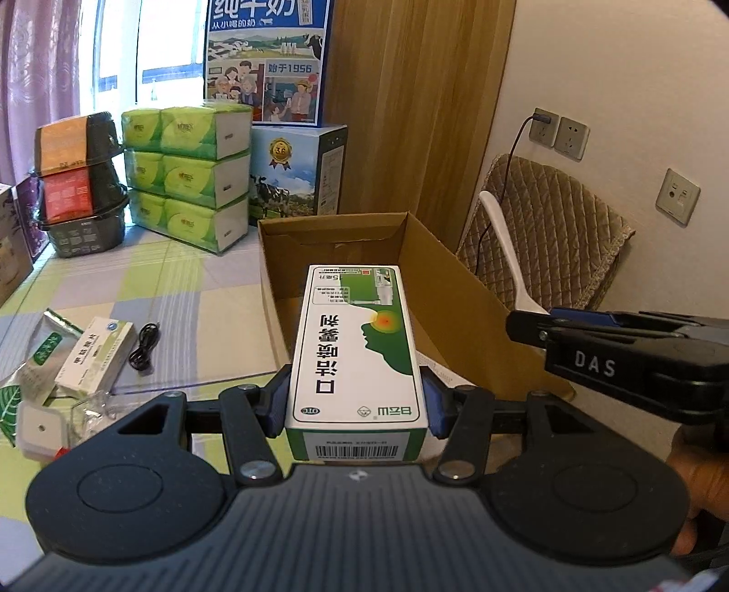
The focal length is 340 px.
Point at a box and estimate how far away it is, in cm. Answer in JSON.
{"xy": [357, 346], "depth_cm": 15.2}
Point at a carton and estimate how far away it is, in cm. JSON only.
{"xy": [460, 292], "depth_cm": 38.7}
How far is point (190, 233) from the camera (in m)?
0.55
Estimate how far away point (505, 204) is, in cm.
78.8
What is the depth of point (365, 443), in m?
0.12
